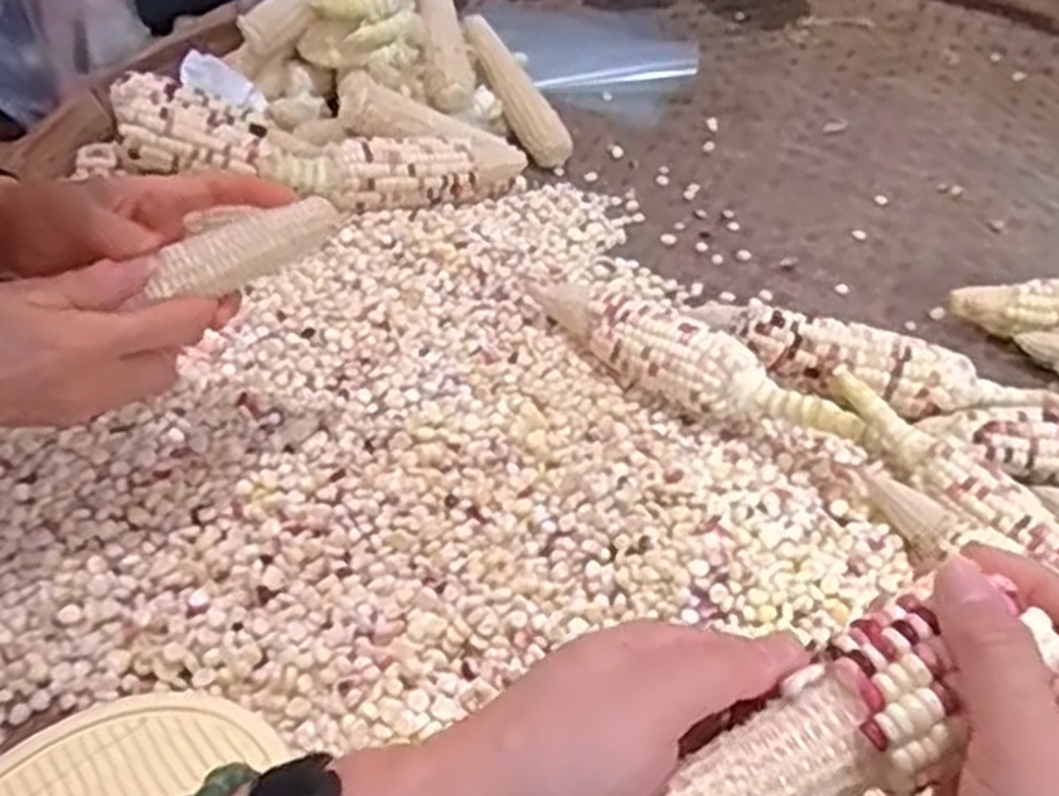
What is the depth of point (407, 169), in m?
0.723
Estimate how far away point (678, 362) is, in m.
0.567
